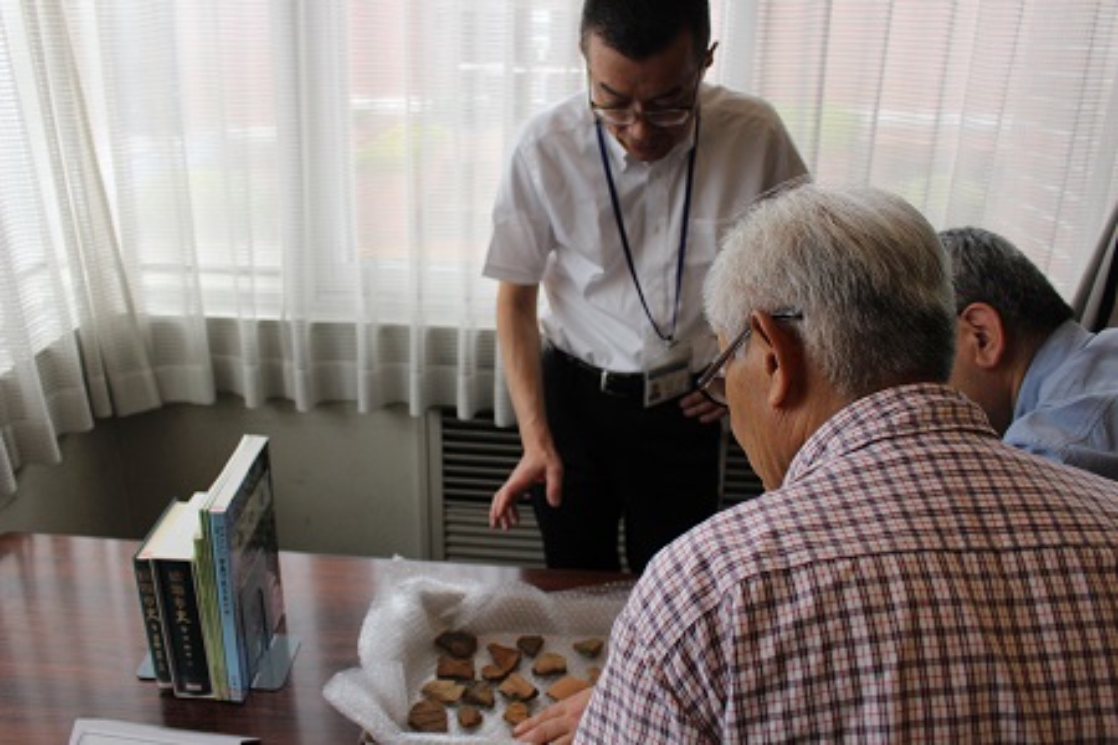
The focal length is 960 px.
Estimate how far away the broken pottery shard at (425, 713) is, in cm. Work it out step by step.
Endpoints: (407, 716), (448, 715)
Real span ≈ 5.2 cm
Span in pixels = √((448 - 407)² + (716 - 715)²) = 41 px
Distance from the camera = focal length × real span / span in pixels = 960 × 5.2 / 41 = 121.8 cm
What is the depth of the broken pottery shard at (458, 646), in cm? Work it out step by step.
Endpoints: (434, 644), (477, 644)
Real span ≈ 6.2 cm
Span in pixels = 477 - 434 = 43 px
Distance from the camera = focal length × real span / span in pixels = 960 × 6.2 / 43 = 138.4 cm
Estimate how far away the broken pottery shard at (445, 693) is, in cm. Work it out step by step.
Endpoints: (424, 684), (462, 697)
Real span ≈ 5.3 cm
Span in pixels = √((462 - 424)² + (697 - 684)²) = 40 px
Distance from the camera = focal length × real span / span in pixels = 960 × 5.3 / 40 = 127.2 cm
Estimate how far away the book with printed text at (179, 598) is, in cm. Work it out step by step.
Endpoints: (172, 501), (191, 697)
Real span ≈ 25.1 cm
Span in pixels = √((191 - 172)² + (697 - 501)²) = 197 px
Distance from the camera = focal length × real span / span in pixels = 960 × 25.1 / 197 = 122.3 cm
